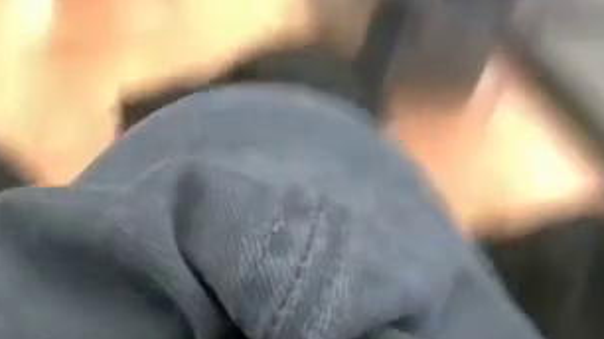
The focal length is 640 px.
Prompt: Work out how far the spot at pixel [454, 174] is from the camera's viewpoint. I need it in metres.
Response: 0.52 metres.

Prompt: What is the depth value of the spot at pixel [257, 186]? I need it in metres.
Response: 0.11 metres.

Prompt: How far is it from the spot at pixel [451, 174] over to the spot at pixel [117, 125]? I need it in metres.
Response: 0.26 metres.

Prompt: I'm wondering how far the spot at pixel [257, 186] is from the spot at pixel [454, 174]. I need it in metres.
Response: 0.43 metres.

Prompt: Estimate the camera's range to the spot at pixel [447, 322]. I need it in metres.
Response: 0.11 metres.

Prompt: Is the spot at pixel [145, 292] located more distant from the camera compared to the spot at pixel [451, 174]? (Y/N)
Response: N.

